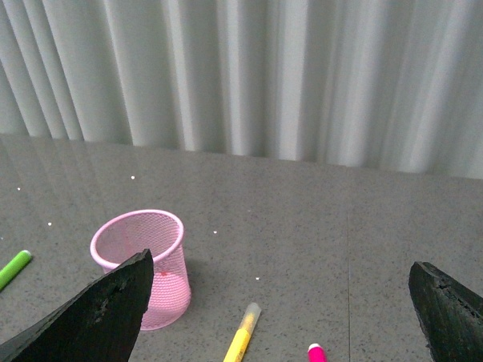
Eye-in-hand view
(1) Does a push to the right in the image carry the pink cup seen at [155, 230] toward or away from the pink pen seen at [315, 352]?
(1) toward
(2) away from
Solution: 1
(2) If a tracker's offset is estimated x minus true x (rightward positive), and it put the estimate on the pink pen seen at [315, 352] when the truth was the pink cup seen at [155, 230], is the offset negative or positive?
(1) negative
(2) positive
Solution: 2
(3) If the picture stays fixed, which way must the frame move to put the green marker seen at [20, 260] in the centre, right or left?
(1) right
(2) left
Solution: 2
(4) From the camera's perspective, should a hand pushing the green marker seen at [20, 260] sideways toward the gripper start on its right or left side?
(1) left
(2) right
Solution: 1
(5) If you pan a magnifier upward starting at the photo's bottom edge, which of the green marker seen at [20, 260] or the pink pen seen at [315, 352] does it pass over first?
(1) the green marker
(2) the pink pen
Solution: 2
